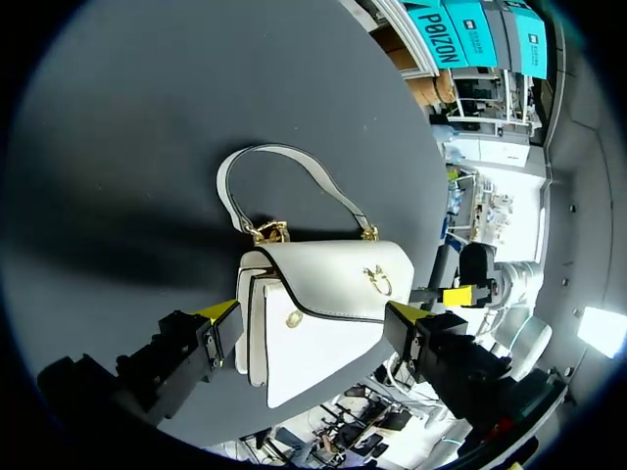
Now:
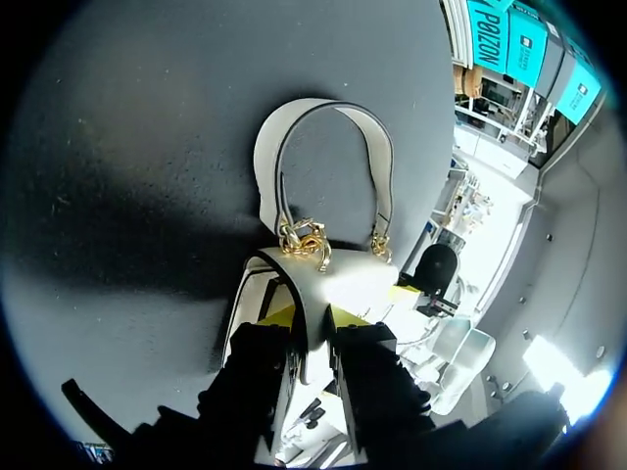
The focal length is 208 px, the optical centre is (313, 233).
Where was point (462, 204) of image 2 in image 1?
[484, 212]
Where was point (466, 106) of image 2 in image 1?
[458, 113]
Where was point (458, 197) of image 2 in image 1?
[478, 206]
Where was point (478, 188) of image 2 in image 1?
[494, 190]
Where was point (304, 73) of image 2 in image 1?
[267, 131]
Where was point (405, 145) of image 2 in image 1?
[370, 160]
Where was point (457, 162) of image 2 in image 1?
[466, 172]
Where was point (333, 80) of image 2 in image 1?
[286, 130]
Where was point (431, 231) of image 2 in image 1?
[460, 247]
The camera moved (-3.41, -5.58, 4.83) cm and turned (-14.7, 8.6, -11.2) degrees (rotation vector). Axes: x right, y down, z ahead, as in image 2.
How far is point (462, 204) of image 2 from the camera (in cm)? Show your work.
In image 1: (484, 212)
Lens distortion: too large to triangulate
Depth ≈ 423.2 cm
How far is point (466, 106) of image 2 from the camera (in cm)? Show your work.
In image 1: (458, 113)
Lens distortion: too large to triangulate
Depth ≈ 238.0 cm
